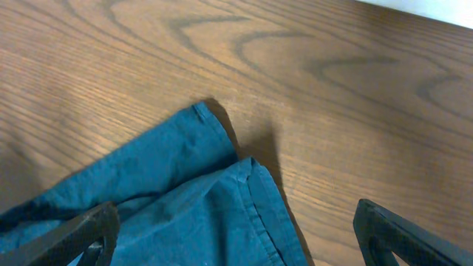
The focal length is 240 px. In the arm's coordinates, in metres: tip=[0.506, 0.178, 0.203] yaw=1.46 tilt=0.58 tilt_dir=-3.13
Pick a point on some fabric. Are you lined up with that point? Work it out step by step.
Fabric: at (204, 217)
Going straight down, the gripper lands at: (248, 183)
Gap right in the picture: about -0.055 m
Gap up in the picture: about -0.042 m
Picture right, in the arm's axes = (cos(yaw), sin(yaw)) = (cos(1.46), sin(1.46)) = (0.111, 0.994)
Picture up, in the arm's axes = (-sin(yaw), cos(yaw)) = (-0.994, 0.111)
Move = gap right * picture right + gap up * picture up = -0.055 * (0.111, 0.994) + (-0.042) * (-0.994, 0.111) = (0.036, -0.059) m
Target = tip + move = (0.506, 0.178) + (0.036, -0.059) = (0.542, 0.119) m
Length of the move = sqrt(0.036^2 + (-0.059)^2) = 0.069 m
Lined up (within 0.02 m)? 0.069 >= 0.02, so no
